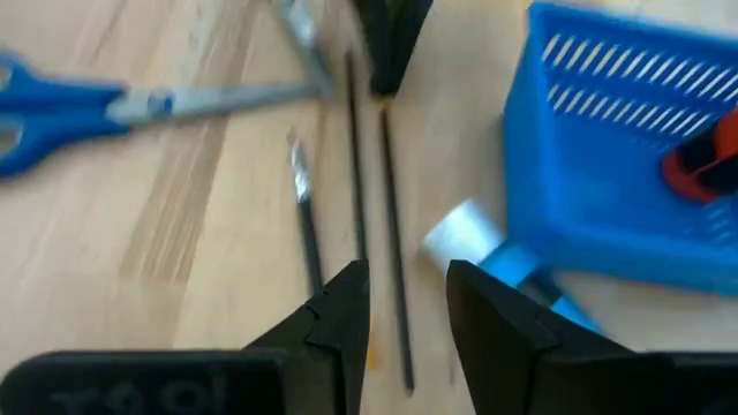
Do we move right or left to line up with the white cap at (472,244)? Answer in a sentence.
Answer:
Relative to my fingers, the white cap at (472,244) is on my right.
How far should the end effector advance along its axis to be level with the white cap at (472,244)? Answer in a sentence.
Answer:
In the pointing direction, the distance still to close between the jaws and the white cap at (472,244) is 0.025 m.
